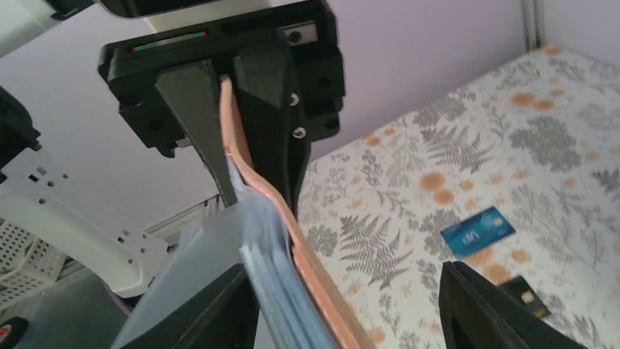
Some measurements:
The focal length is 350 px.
Q1. A gripper heading camera-left to come level with the black card located at <518, 288> halts here. Which error is this, overshot or stopped short?
A1. overshot

Q2. Which way should I slide the crop box to centre the black card located at <518, 288>, right or left?
A2. right

Q3. Sweeping upward from the bottom border of the picture, would the blue card located at <470, 235> be reached before the black card located at <518, 288>?
A3. no

